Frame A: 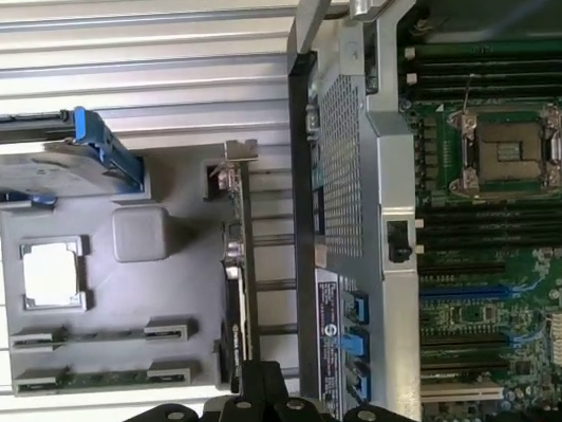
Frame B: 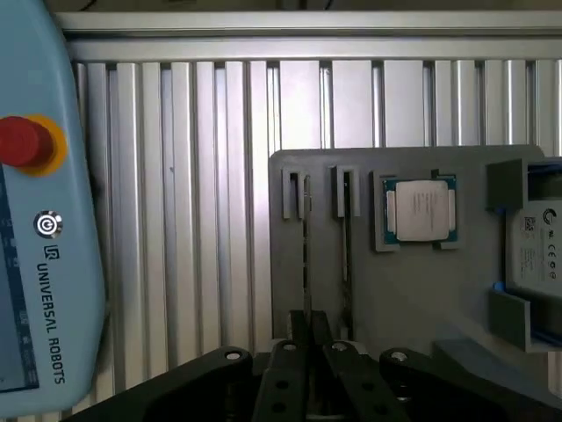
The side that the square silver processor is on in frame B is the right.
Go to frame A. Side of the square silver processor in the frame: left.
